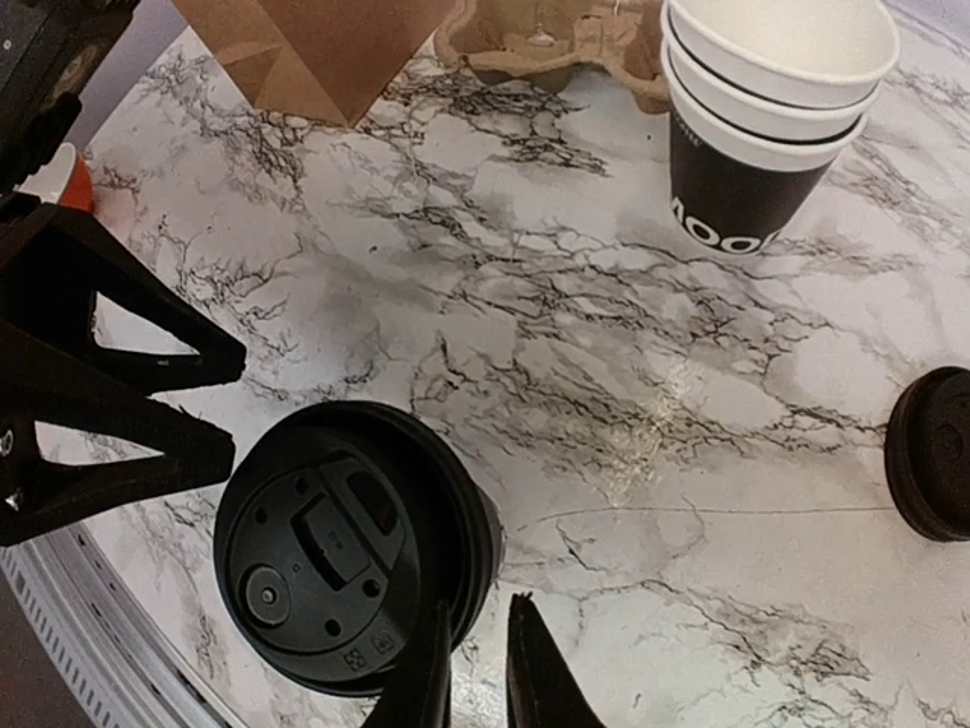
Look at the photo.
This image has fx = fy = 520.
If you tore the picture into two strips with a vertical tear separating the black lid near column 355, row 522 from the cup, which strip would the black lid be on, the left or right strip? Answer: Left
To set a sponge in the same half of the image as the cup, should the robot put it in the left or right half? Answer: Right
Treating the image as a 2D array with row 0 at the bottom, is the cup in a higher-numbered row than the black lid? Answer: Yes
